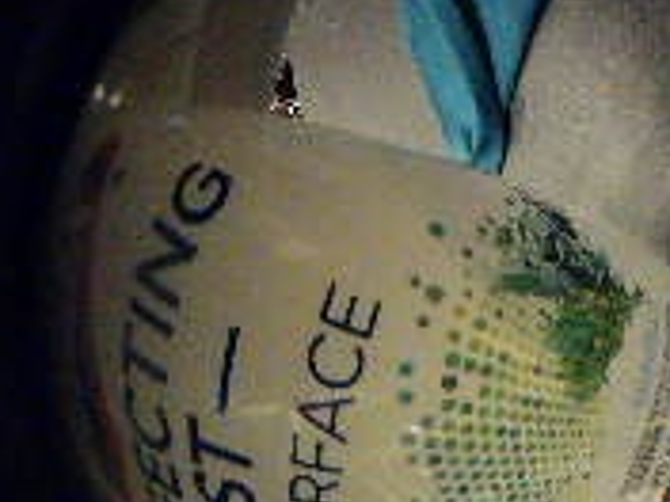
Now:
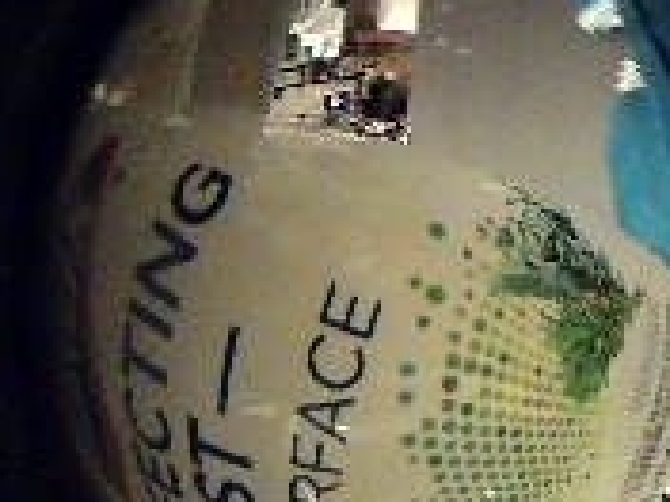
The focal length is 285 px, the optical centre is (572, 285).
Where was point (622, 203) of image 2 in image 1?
[431, 91]
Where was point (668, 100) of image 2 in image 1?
out of view
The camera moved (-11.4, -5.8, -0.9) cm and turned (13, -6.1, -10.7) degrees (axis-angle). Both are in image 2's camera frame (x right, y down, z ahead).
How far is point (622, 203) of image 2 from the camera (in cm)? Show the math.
Same point in image 1: (431, 91)
Lens distortion: too large to triangulate
Depth ≈ 25.1 cm
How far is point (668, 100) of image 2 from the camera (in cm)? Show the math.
Same point in image 1: out of view, so can't triangulate
Depth ≈ 17.6 cm
